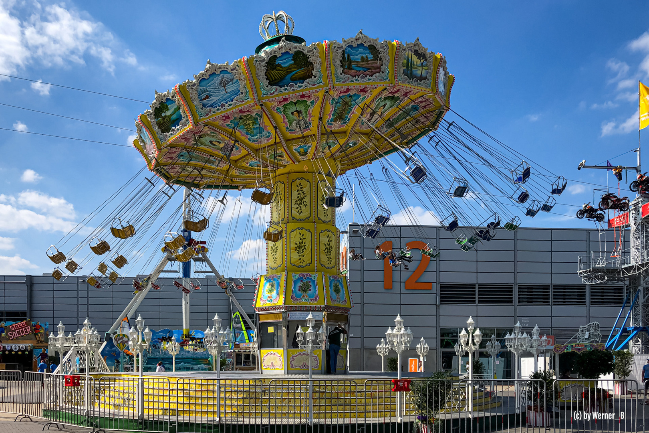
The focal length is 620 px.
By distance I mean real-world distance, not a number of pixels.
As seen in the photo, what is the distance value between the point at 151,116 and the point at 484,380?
37.9 feet

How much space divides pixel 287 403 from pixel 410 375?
8.67 meters

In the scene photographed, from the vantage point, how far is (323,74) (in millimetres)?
16062

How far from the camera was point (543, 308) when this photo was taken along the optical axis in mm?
38000

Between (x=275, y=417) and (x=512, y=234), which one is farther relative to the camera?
(x=512, y=234)

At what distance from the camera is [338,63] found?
630 inches

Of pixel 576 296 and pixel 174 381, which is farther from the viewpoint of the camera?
pixel 576 296

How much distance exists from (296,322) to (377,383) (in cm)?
670

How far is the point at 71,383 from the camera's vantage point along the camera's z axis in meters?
14.0

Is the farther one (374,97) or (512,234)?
(512,234)

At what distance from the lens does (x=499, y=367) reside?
3738cm

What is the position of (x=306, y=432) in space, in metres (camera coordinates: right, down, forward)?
(-0.37, 4.41, 12.70)

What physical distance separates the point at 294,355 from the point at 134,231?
6.39 metres

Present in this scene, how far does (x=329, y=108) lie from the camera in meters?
18.0

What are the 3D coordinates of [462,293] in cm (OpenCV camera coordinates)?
(842, 467, 3781)

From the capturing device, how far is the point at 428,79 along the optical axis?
57.3 feet

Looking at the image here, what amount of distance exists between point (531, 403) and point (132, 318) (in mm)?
41733

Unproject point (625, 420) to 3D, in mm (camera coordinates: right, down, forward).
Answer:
(6098, 4126, 12586)

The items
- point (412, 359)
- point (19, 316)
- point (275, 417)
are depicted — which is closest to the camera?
point (275, 417)

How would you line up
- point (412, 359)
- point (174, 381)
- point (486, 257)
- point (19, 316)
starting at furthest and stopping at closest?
point (19, 316), point (486, 257), point (412, 359), point (174, 381)

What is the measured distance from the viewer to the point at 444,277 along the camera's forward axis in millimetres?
37656

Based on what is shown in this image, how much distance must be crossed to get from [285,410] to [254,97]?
26.2 feet

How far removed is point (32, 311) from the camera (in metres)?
52.5
